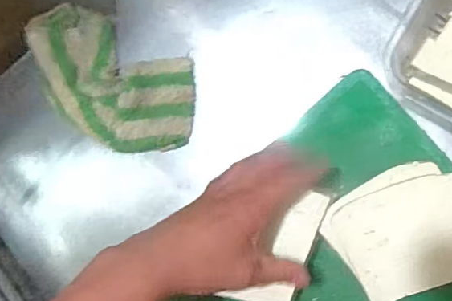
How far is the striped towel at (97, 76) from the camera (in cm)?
56.0
